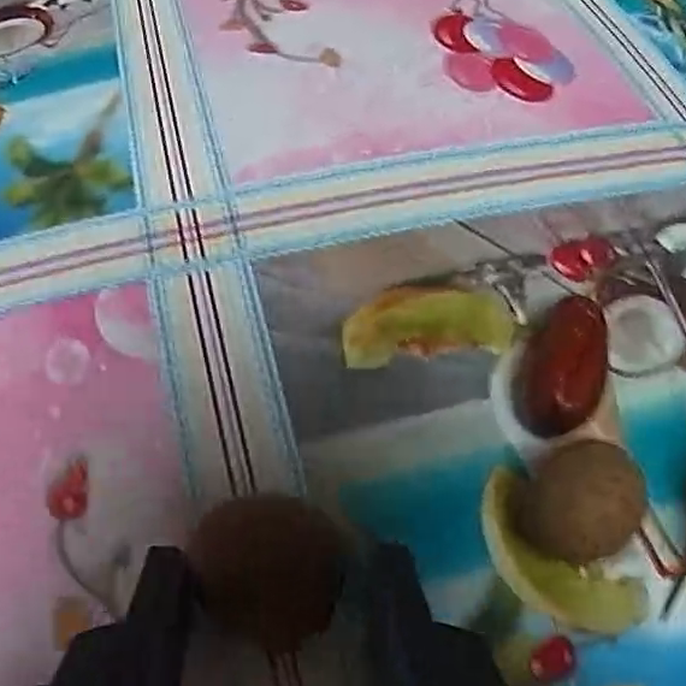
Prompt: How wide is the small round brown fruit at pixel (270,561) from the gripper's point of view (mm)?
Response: 25

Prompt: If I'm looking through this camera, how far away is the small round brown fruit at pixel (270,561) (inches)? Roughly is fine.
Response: 4

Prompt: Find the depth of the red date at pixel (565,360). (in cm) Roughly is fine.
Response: 13

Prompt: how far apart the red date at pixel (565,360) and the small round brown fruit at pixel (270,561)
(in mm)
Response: 66

